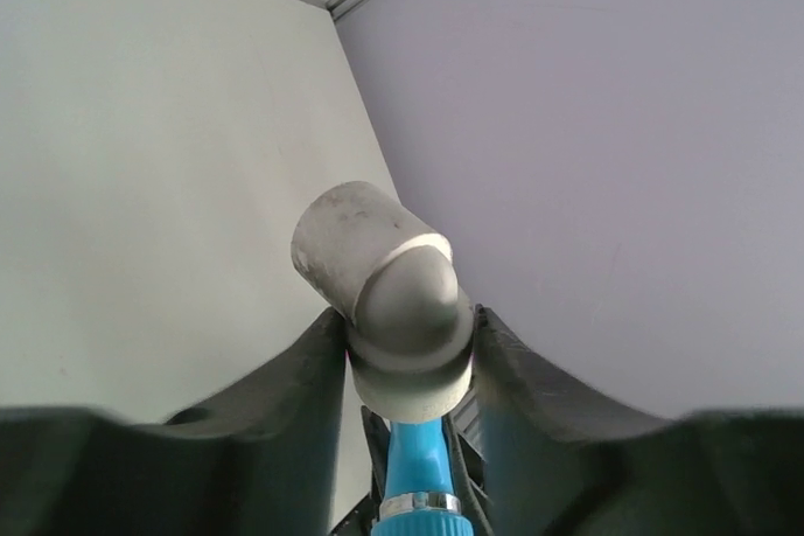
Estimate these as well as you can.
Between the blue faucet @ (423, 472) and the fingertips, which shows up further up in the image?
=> the fingertips
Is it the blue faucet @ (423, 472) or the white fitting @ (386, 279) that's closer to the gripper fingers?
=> white fitting
